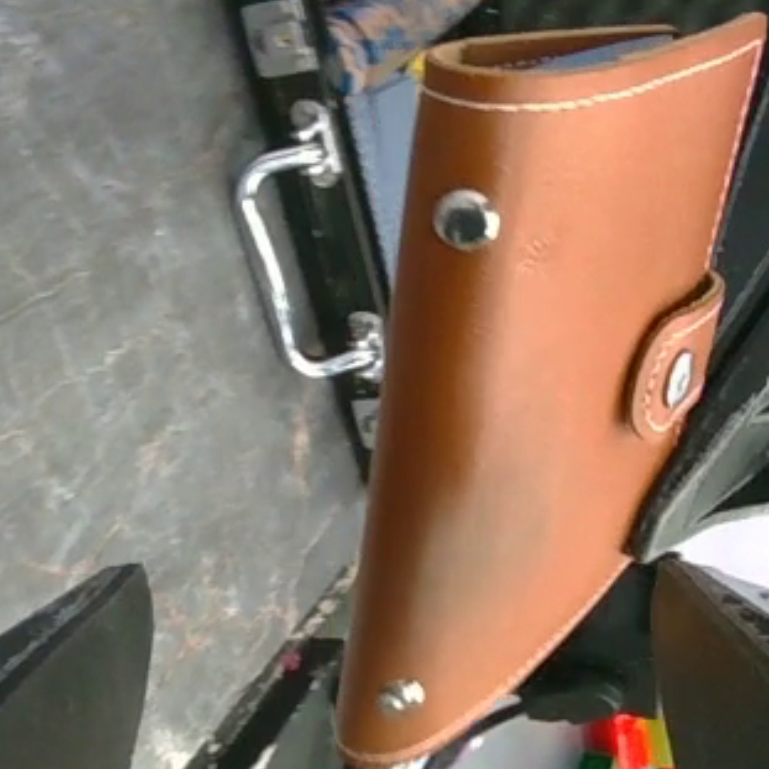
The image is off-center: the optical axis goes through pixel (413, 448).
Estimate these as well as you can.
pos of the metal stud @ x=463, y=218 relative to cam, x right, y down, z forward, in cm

0.6, -2.7, 12.8

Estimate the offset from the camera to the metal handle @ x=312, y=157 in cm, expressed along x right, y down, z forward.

-4.1, -11.8, 43.6

